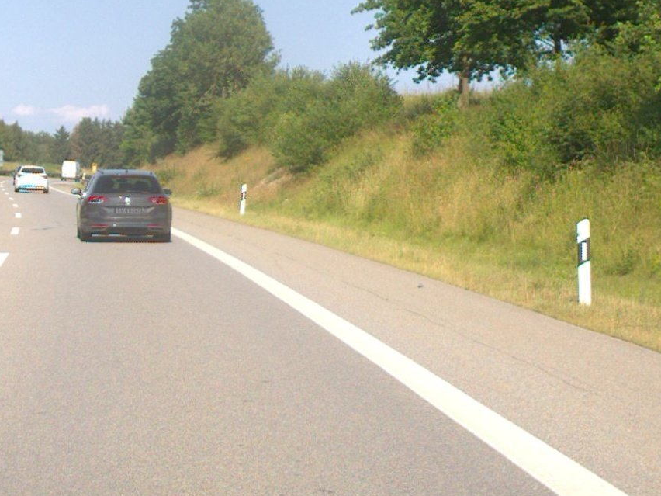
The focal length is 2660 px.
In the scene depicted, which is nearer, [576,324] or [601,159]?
[576,324]

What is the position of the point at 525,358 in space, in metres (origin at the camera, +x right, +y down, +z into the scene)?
(1.47, 0.83, 20.19)

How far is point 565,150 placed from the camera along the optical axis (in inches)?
2182

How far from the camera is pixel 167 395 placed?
676 inches

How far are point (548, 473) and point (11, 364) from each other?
7454mm

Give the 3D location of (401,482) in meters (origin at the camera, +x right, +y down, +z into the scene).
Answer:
(0.33, 1.09, 12.54)

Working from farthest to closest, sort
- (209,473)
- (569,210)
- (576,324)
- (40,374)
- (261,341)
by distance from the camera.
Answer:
(569,210) → (576,324) → (261,341) → (40,374) → (209,473)

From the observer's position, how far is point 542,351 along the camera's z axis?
21174 mm

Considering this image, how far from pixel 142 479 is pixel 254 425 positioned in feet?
8.41

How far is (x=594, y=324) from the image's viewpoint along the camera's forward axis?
2489 centimetres

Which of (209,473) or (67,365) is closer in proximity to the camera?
(209,473)

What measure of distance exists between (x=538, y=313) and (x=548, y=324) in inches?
67.3

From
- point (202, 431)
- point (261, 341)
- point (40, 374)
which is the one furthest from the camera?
point (261, 341)

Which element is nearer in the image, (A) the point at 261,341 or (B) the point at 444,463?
(B) the point at 444,463

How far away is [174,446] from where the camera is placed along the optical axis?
46.5 feet

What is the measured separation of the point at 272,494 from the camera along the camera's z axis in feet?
39.8

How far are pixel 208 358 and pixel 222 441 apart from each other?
561cm

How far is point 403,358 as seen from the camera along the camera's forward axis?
20.4 metres

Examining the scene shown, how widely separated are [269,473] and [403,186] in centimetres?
6479

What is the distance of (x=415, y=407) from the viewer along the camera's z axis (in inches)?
651

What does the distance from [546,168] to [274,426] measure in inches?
1774

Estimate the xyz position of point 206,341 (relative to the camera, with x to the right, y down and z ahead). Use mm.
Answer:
(-1022, 770, 21999)

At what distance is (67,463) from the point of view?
13261 millimetres
